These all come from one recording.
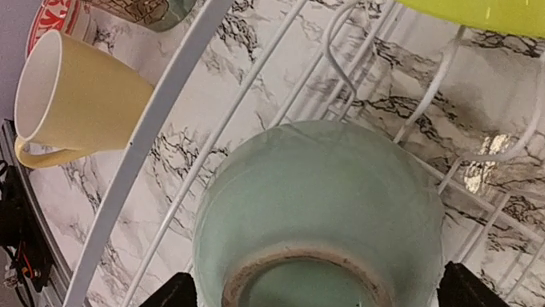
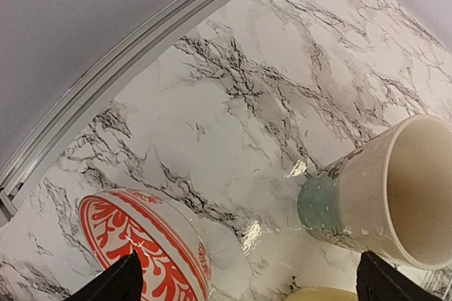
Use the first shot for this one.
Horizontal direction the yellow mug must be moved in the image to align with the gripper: right.
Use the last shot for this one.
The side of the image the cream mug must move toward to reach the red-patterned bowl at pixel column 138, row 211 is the left.
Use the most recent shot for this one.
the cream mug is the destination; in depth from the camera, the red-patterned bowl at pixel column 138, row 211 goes farther
